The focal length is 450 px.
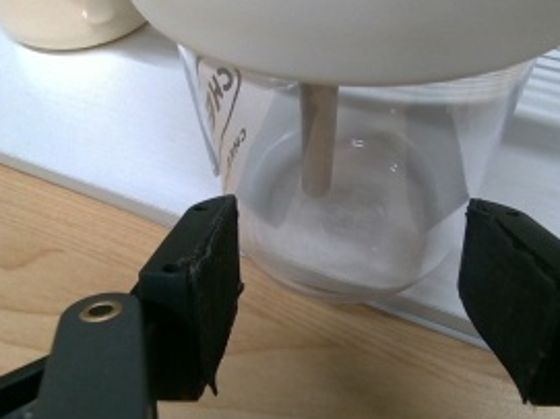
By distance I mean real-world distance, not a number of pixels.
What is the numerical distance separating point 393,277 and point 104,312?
3.12 inches

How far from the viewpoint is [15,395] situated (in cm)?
6.5

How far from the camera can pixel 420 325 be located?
14.3 centimetres

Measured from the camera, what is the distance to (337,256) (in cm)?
12.6

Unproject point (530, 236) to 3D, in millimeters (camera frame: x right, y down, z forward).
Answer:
(47, 5, 80)

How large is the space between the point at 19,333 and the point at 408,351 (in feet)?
0.417

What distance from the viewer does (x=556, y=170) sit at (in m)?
0.157

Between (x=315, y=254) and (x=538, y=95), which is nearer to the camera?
(x=315, y=254)

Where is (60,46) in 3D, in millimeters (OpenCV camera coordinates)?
(-101, -76, 217)

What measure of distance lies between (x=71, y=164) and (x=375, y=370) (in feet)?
0.442

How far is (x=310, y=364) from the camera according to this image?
0.455 feet

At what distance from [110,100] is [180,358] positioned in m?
0.154

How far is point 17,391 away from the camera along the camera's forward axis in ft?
0.214

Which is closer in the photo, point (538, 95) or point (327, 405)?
point (327, 405)

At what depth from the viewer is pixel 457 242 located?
131 mm

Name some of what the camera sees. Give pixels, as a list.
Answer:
- clear glass jar (341,176)
- cream lid (372,19)

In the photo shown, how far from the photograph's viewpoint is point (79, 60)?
0.219 metres

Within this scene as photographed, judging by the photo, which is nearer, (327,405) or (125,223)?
(327,405)
